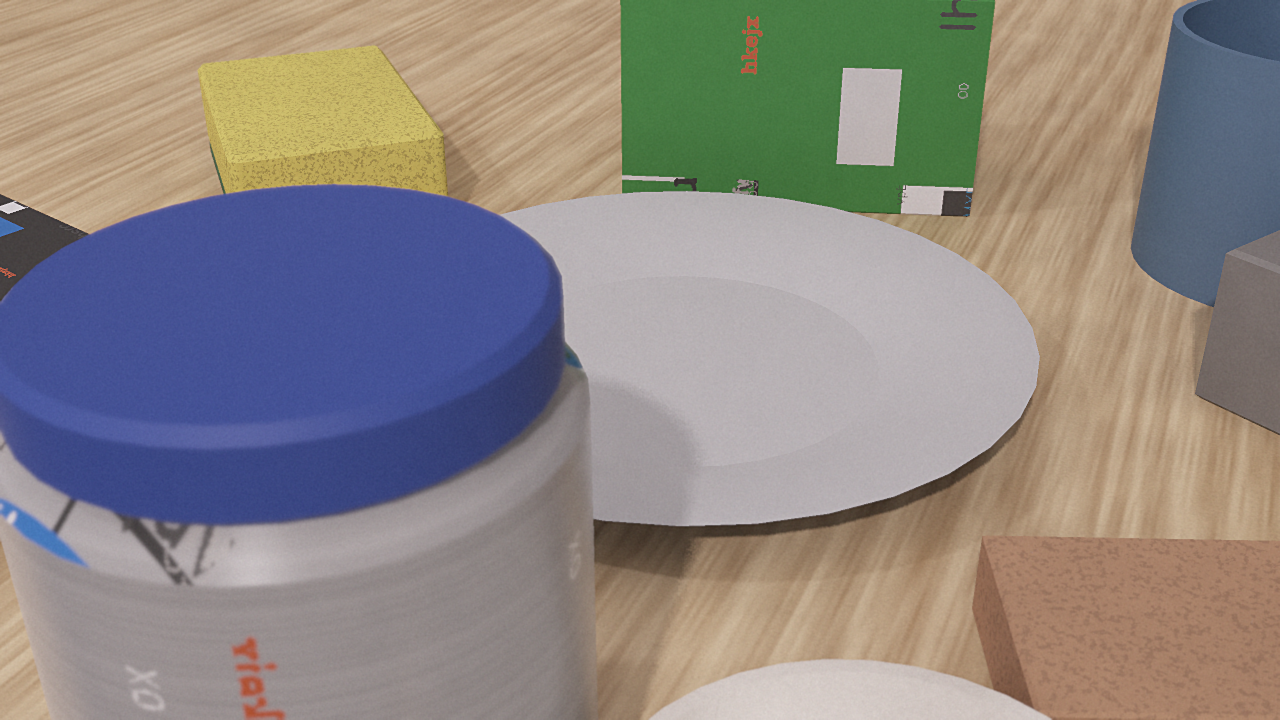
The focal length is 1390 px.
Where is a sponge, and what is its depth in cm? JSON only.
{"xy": [319, 123], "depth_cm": 47.9}
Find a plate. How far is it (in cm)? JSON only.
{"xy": [775, 354], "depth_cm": 40.2}
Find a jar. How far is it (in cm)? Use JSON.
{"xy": [300, 465], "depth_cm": 17.0}
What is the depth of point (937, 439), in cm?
34.4
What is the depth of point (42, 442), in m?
0.176
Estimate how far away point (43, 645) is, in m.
0.195
